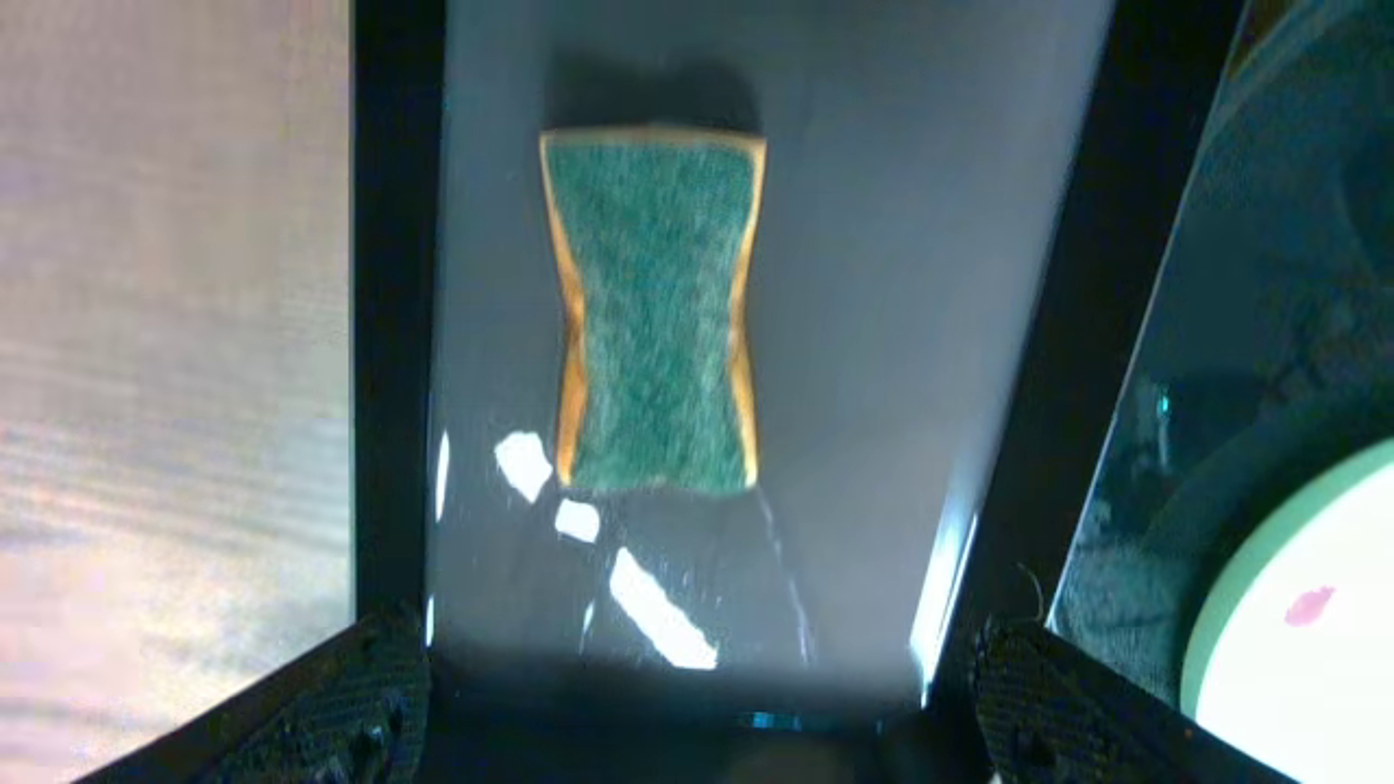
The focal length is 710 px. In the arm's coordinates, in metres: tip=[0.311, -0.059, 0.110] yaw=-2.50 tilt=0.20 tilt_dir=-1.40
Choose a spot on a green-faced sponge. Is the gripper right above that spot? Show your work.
Green-faced sponge: at (654, 312)
Where the gripper would land: (669, 430)
Gap right in the picture: about -0.004 m
Gap up in the picture: about 0.030 m
Picture right, in the arm's axes = (cos(yaw), sin(yaw)) = (cos(-2.50), sin(-2.50)) = (-0.801, -0.598)
Picture up, in the arm's axes = (-sin(yaw), cos(yaw)) = (0.598, -0.801)
Move = gap right * picture right + gap up * picture up = -0.004 * (-0.801, -0.598) + 0.030 * (0.598, -0.801) = (0.021, -0.022) m
Target = tip + move = (0.311, -0.059) + (0.021, -0.022) = (0.332, -0.081) m
Distance to move = sqrt(0.021^2 + (-0.022)^2) = 0.030 m
Lined up (within 0.02 m)? 0.030 >= 0.02, so no
